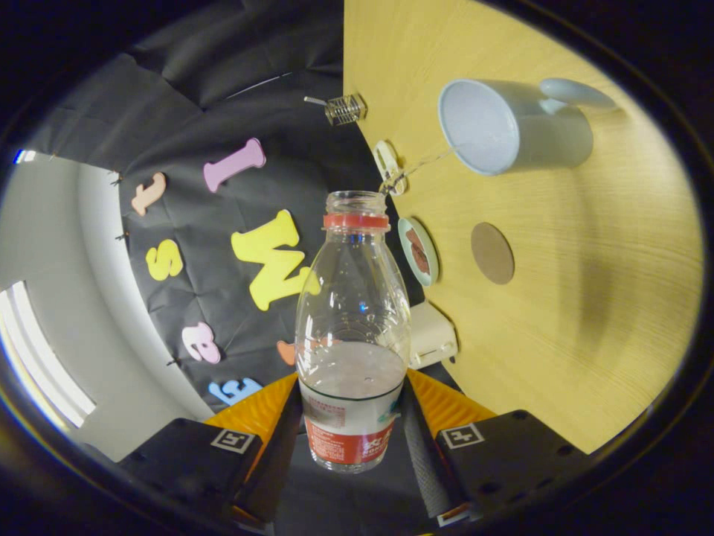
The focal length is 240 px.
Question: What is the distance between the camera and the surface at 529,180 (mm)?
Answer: about 192 mm

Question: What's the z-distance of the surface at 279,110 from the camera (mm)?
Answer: about 762 mm

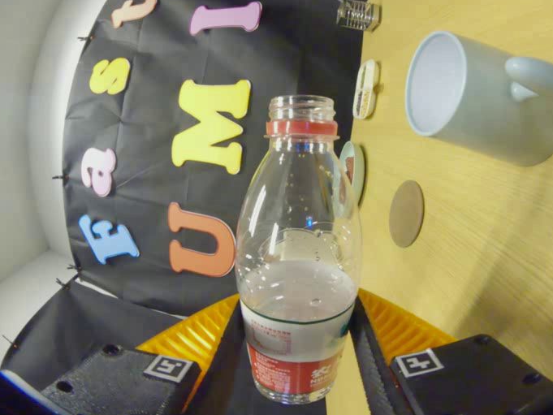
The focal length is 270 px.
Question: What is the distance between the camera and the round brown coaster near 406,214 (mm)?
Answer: about 358 mm

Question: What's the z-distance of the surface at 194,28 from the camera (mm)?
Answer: about 766 mm

